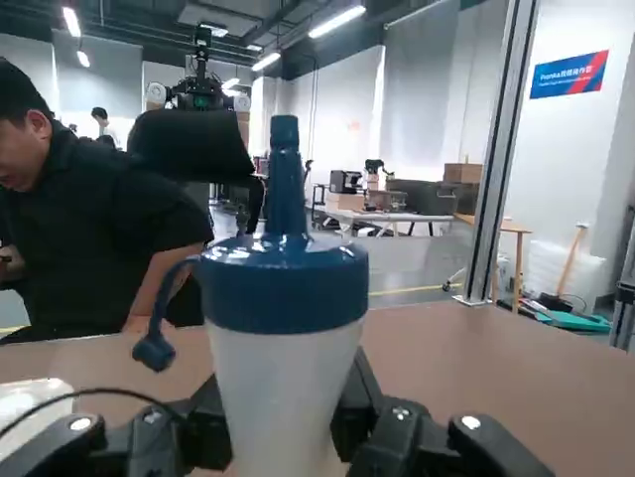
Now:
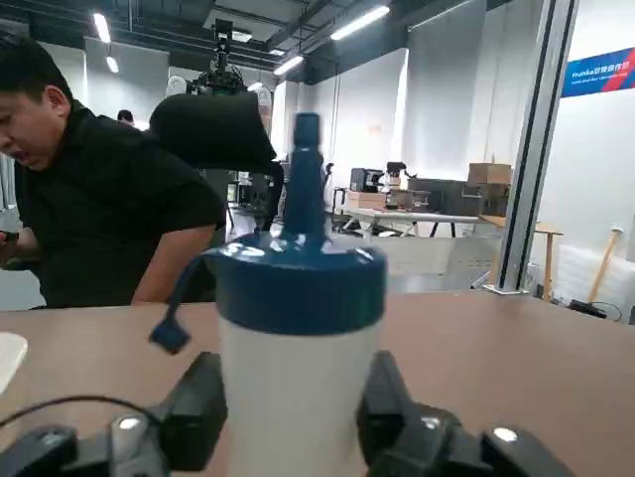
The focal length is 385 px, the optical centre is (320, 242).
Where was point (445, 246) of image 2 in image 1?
[422, 246]
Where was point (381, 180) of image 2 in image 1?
[360, 181]
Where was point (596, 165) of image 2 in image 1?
[563, 164]
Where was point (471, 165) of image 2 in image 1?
[446, 165]
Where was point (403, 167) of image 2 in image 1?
[381, 164]
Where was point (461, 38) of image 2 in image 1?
[436, 37]
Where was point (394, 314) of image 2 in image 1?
[372, 330]
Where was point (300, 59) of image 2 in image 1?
[277, 55]
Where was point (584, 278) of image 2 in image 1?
[553, 272]
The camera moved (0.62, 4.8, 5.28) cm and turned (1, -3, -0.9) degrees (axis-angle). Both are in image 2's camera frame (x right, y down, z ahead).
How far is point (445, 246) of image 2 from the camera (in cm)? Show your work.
Same point in image 1: (422, 246)
Lens distortion: small
With the camera's turn undone = (422, 246) rotated by (-1, 3, 0.9) degrees = (444, 255)
Shift in y = 255 - 246 = 9 px, too small to triangulate
Depth by eye ≈ 256.2 cm
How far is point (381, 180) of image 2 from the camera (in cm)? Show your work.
Same point in image 1: (360, 181)
Lens distortion: small
With the camera's turn undone = (360, 181) rotated by (-1, 3, 0.9) degrees = (381, 188)
Shift in y = 188 - 180 = 8 px, too small to triangulate
Depth by eye ≈ 258.2 cm
